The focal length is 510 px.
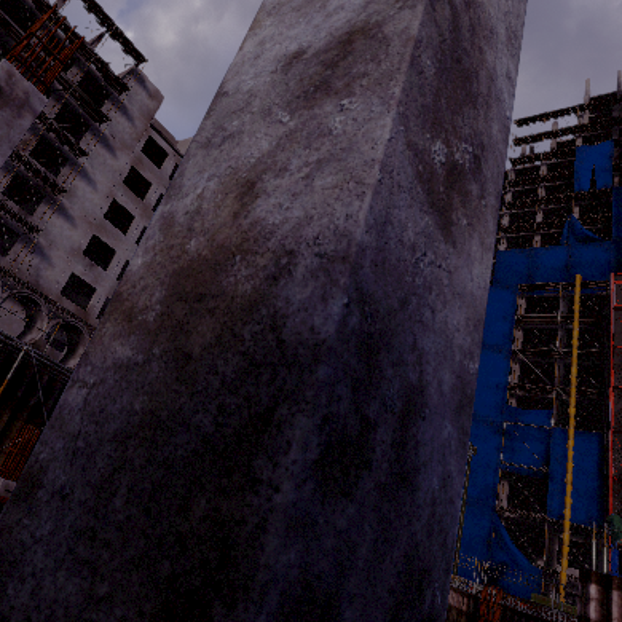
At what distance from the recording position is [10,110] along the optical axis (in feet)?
16.2

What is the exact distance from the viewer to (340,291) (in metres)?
0.78

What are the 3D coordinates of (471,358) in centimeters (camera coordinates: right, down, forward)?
(35, 10, 124)

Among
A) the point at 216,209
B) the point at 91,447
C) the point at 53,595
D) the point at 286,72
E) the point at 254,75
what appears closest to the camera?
the point at 53,595

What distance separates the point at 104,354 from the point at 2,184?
4215 centimetres

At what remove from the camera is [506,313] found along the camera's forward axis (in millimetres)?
60108

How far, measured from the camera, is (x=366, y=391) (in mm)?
827

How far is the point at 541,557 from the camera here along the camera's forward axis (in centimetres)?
5288

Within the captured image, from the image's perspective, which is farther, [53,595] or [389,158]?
[389,158]

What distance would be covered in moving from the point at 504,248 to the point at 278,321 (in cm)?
7537

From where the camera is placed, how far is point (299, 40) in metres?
1.30

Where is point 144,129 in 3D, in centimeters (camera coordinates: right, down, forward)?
(-1607, -1747, 4621)

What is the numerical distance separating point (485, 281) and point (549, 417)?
56571 millimetres

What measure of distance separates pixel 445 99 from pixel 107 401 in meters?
0.96

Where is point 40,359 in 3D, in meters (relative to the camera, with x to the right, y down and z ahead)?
(-7.27, 1.31, 12.90)

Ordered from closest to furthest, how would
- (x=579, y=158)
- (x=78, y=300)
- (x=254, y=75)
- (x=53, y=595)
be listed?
1. (x=53, y=595)
2. (x=254, y=75)
3. (x=78, y=300)
4. (x=579, y=158)

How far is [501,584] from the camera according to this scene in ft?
157

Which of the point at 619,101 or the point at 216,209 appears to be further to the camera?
the point at 619,101

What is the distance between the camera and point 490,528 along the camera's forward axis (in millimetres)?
50345

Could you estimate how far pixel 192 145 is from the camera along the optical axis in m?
1.31

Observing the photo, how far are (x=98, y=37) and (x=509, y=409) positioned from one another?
2084 inches

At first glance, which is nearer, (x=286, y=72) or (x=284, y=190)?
(x=284, y=190)

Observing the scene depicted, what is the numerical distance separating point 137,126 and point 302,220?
50.7m
